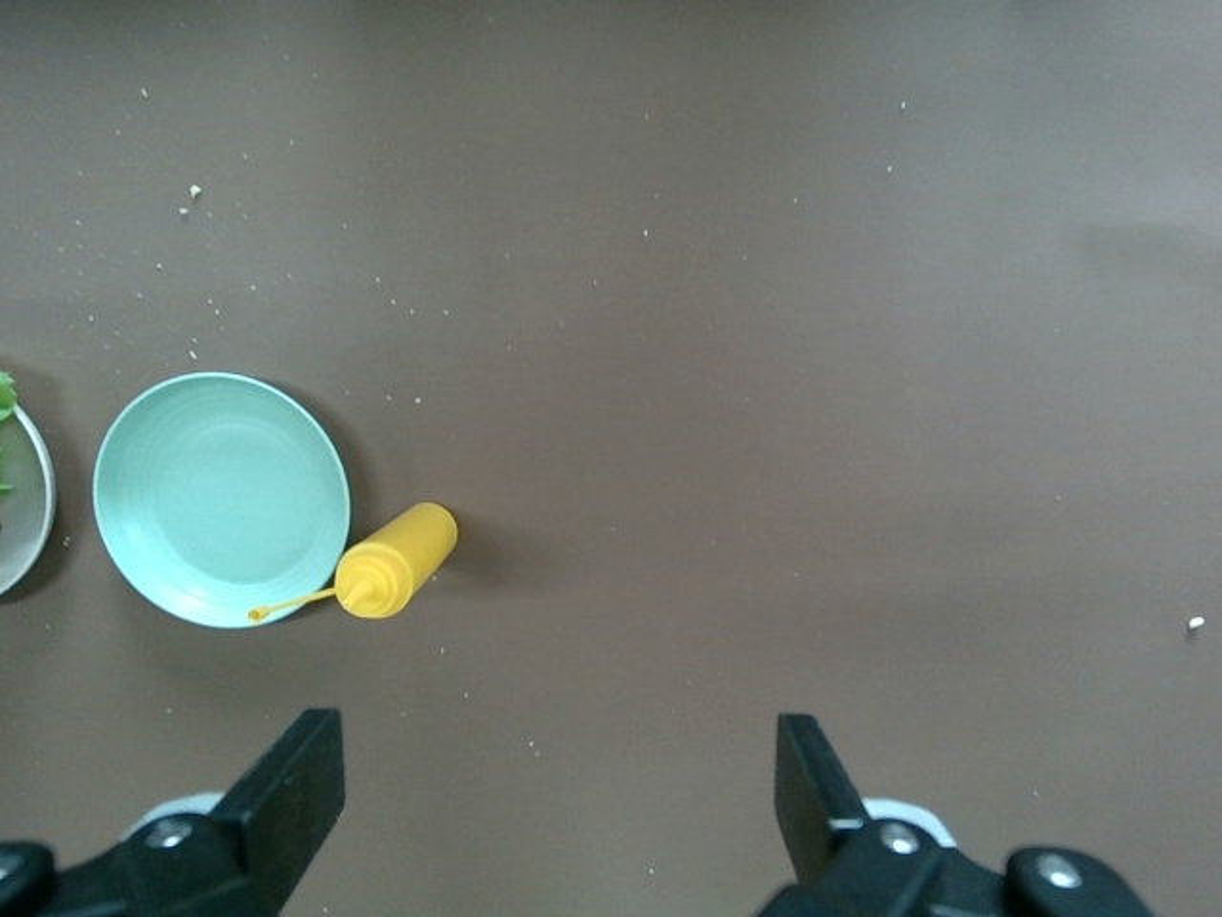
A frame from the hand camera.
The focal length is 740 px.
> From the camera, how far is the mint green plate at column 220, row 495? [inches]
About 22.9 in
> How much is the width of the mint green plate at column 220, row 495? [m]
About 0.196 m
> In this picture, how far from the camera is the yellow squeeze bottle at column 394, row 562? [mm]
About 444 mm
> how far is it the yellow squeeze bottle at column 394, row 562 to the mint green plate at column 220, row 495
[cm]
About 22.8 cm
